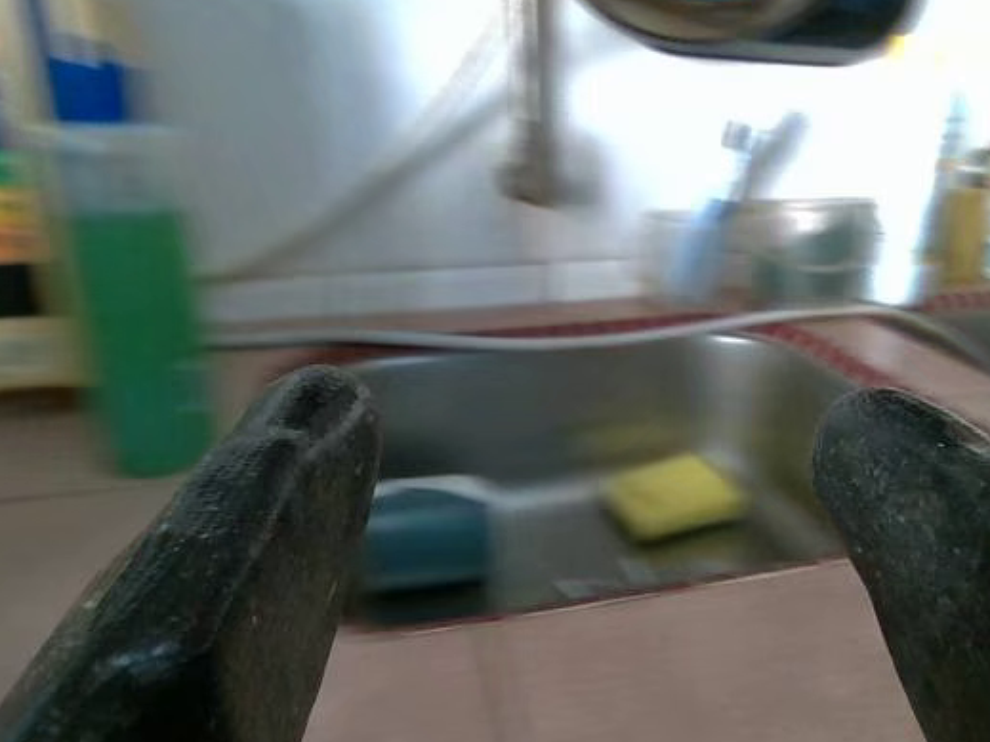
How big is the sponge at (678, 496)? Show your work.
Physical span: about 11.7 cm
Endpoints: (609, 515), (738, 480)
Span in pixels = sqrt((738 - 609)^2 + (515 - 480)^2) = 134 px
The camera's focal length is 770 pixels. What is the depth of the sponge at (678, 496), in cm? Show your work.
Distance from the camera = focal length * physical span / span in pixels = 770 * 11.7 / 134 = 67.2 cm
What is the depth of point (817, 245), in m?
0.62
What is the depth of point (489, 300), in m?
0.68
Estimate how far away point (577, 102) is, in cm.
64.5
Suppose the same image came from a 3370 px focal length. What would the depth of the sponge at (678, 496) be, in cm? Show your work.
Distance from the camera = focal length * physical span / span in pixels = 3370 * 11.7 / 134 = 294.2 cm
